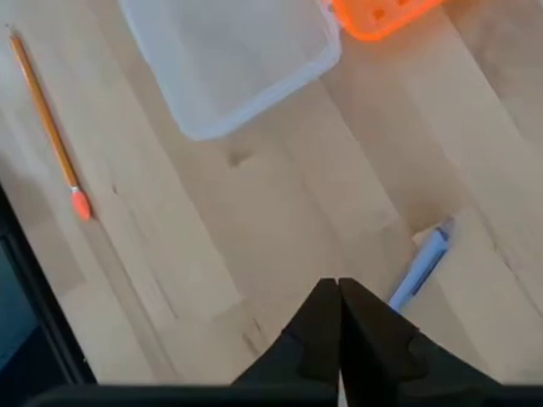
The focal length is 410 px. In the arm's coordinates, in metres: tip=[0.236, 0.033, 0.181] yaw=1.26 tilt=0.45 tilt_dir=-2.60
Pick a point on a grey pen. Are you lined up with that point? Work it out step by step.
Grey pen: pixel (421, 266)
Spot straight below the gripper: (408, 237)
Offset right in the image ~ 0.010 m
Offset up in the image ~ -0.020 m
Image right, in the arm's axes = (cos(yaw), sin(yaw)) = (cos(1.26), sin(1.26)) = (0.306, 0.952)
Image up, in the arm's axes = (-sin(yaw), cos(yaw)) = (-0.952, 0.306)
Move = offset right * image right + offset up * image up = 0.010 * (0.306, 0.952) + (-0.020) * (-0.952, 0.306) = (0.022, 0.003) m
Goal = tip + move = (0.236, 0.033) + (0.022, 0.003) = (0.258, 0.036) m
Distance to move = sqrt(0.022**2 + 0.003**2) = 0.022 m
Lined up (within 0.02 m)? 0.022 >= 0.02, so no
